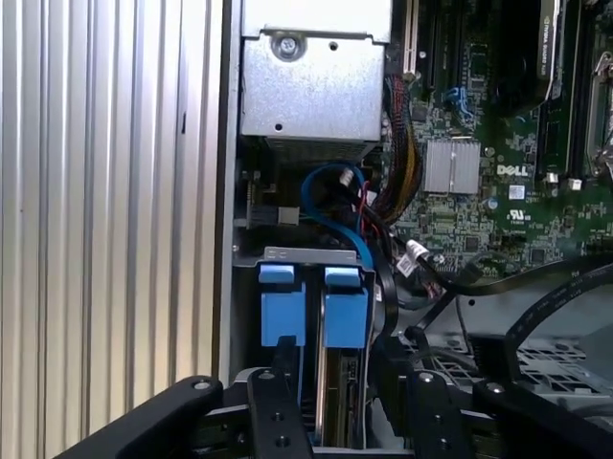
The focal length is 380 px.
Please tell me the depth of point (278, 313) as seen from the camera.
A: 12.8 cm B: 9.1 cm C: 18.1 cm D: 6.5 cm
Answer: C
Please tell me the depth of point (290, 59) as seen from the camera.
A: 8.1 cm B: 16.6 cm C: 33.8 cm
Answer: B
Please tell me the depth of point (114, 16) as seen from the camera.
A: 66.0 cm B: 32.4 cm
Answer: B
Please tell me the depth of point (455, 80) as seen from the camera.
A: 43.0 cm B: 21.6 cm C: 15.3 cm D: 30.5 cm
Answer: D
